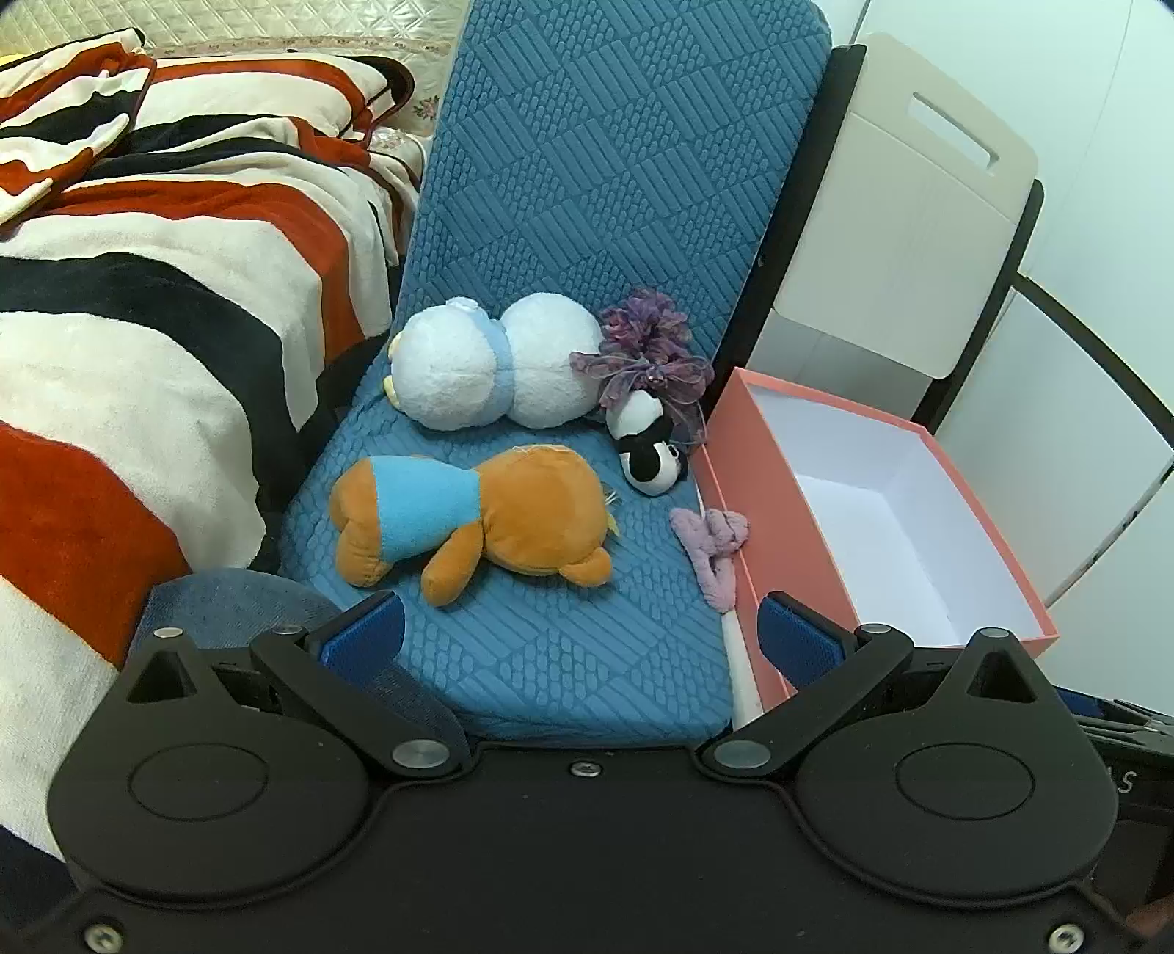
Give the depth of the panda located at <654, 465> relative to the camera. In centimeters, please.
51.8 centimeters
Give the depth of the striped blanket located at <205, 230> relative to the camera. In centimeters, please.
37.4 centimeters
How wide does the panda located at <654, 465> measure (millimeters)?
57 millimeters
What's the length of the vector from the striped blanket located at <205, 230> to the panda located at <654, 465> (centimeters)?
47.5 centimeters
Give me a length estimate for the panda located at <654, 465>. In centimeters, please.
10.3 centimeters
